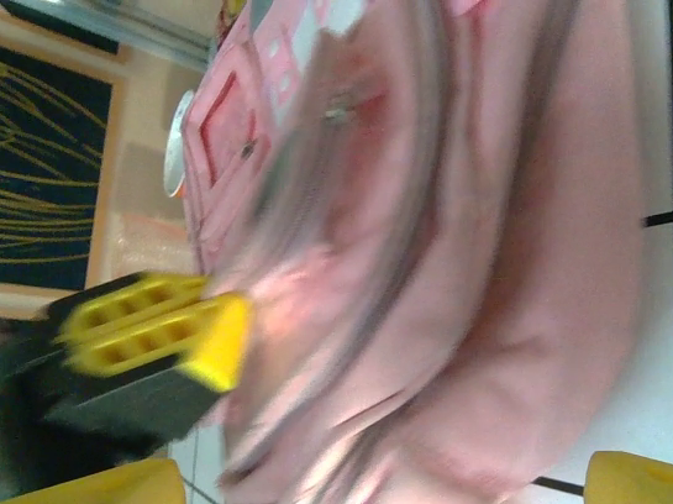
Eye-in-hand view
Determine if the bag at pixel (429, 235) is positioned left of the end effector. No.
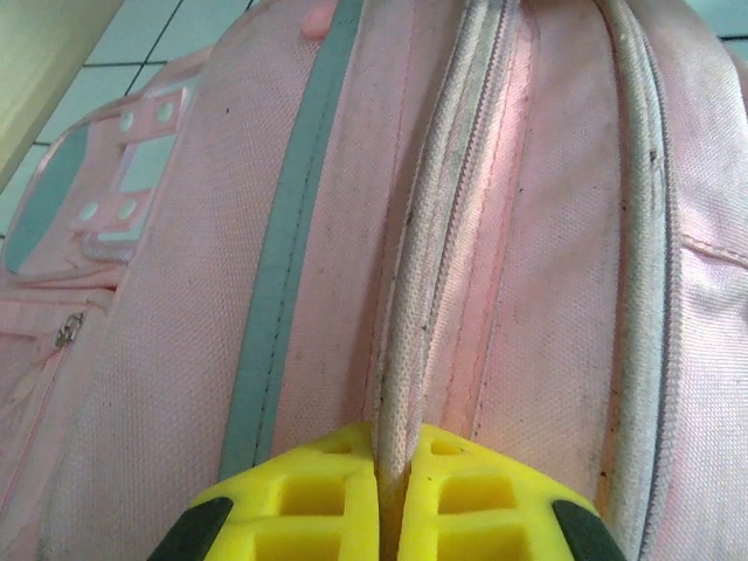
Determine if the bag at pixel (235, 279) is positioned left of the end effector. Yes.
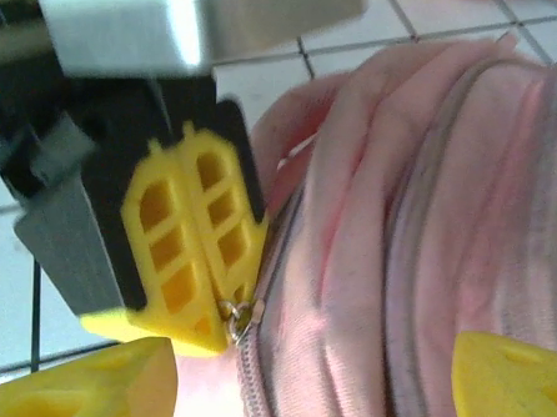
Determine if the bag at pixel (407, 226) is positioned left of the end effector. No.
